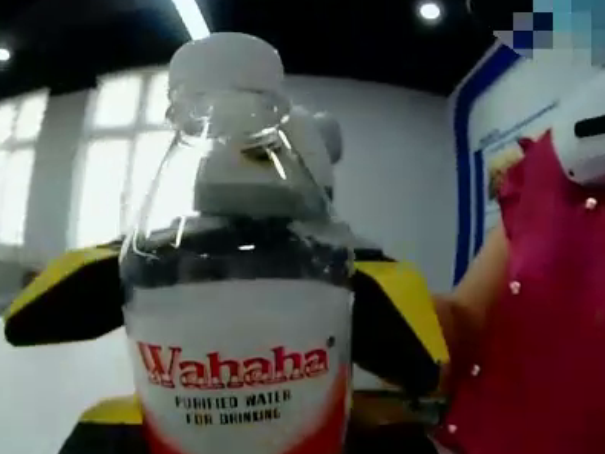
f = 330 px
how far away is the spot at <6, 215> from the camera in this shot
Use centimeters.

~238.5 cm

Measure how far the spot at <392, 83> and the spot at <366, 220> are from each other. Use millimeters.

~1253 mm

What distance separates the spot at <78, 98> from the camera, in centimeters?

~252.8 cm

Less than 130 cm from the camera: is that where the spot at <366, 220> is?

No

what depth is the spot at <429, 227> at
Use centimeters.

~248.4 cm

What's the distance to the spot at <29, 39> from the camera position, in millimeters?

~1934 mm

